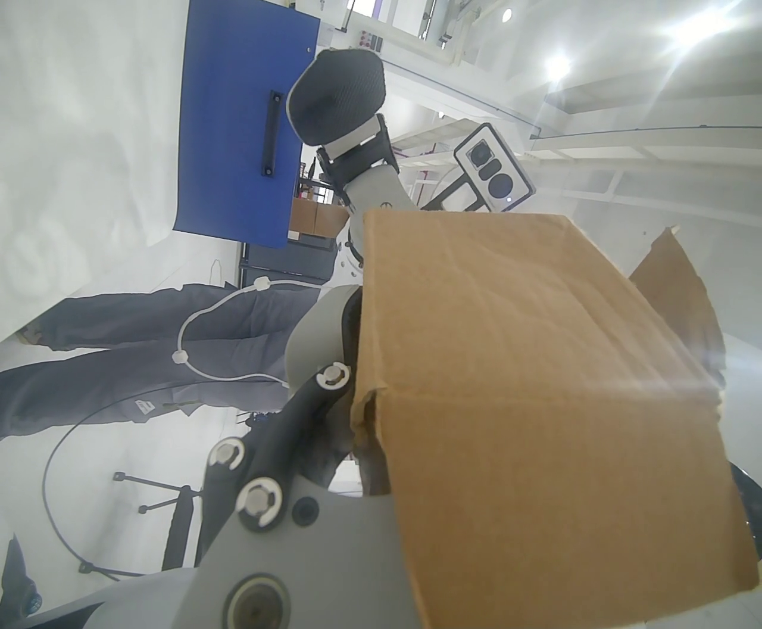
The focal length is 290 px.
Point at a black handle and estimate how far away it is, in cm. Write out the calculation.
Location: (276, 99)
Edges: (266, 176), (277, 92)
Span in the image = √((277 − 266)² + (176 − 92)²) = 85 px
True span ≈ 13.9 cm
Depth = focal length × true span / span in the image = 290 × 13.9 / 85 = 47.4 cm
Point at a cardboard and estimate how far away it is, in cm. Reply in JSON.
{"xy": [543, 422], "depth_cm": 5.7}
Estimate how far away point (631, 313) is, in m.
0.077
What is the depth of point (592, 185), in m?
4.695
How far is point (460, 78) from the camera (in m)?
4.716
